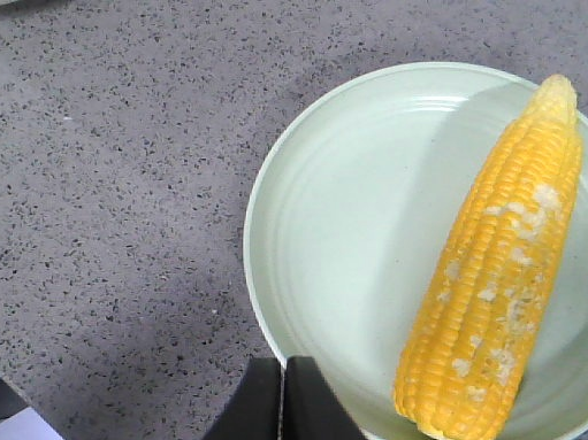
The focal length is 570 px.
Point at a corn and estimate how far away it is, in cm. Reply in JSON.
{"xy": [466, 350], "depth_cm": 22.0}
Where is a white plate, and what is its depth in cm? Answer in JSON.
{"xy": [361, 184], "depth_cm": 29.4}
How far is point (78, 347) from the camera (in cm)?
27.8
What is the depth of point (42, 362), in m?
0.276
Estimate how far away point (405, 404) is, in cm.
22.7
